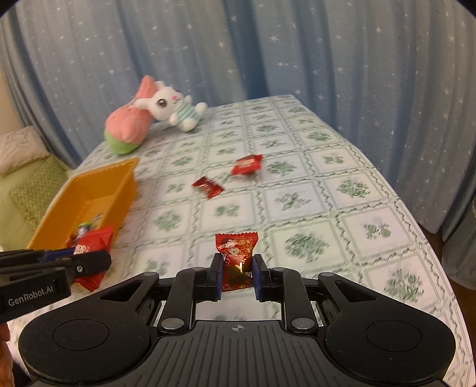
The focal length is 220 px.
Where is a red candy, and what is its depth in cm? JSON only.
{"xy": [248, 164], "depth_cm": 36.5}
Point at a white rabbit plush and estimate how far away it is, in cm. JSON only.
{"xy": [167, 104], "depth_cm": 53.5}
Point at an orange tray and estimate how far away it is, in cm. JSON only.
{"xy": [103, 192], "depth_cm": 43.7}
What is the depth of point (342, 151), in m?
0.39
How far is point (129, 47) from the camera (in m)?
0.70
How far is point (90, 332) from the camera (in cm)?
4.5
